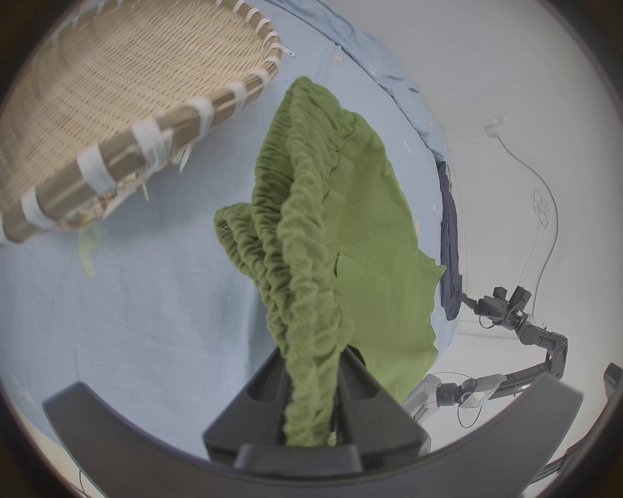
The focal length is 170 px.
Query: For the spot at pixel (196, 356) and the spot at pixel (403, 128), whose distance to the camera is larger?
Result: The spot at pixel (403, 128)
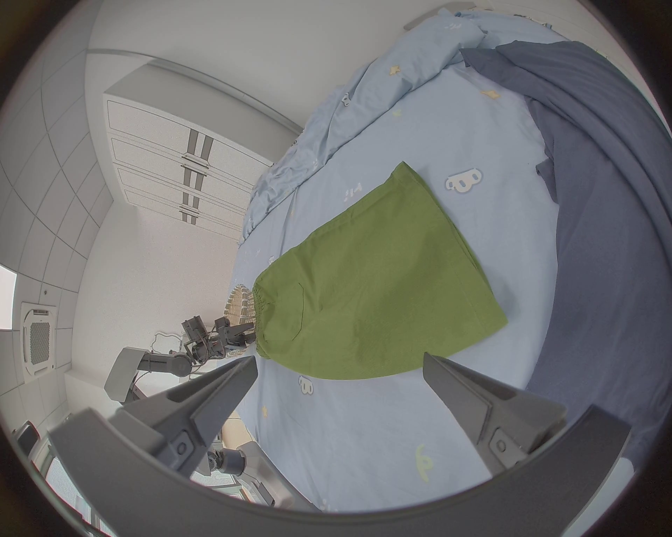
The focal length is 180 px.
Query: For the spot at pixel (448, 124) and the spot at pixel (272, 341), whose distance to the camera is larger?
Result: The spot at pixel (272, 341)
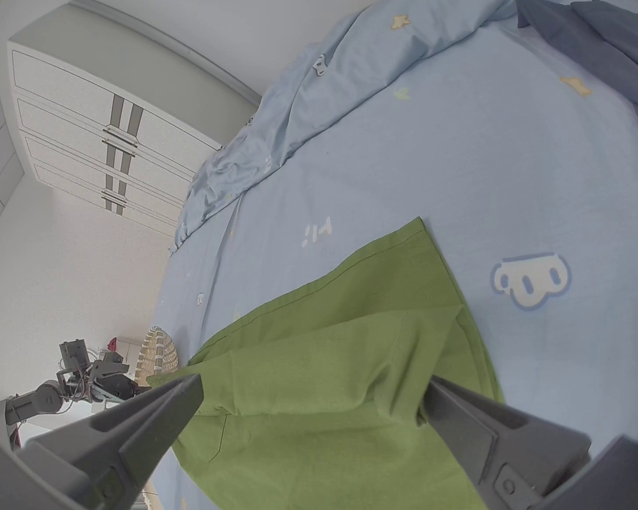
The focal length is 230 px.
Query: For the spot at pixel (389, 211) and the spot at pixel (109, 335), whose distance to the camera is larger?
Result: The spot at pixel (109, 335)
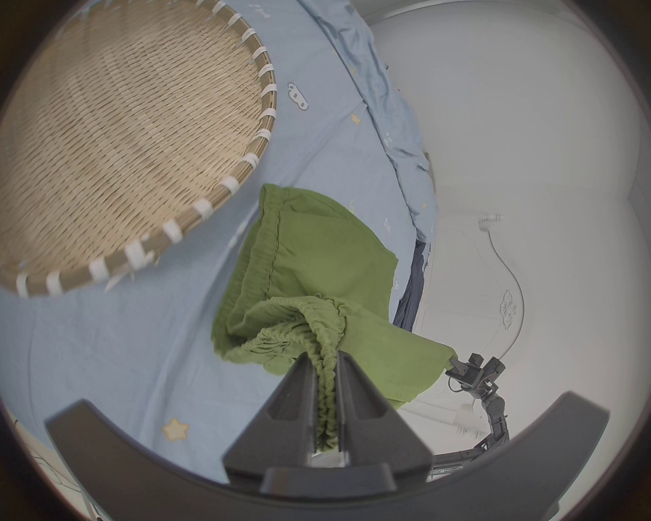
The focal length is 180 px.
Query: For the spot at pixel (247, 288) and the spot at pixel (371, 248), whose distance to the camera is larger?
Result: The spot at pixel (371, 248)
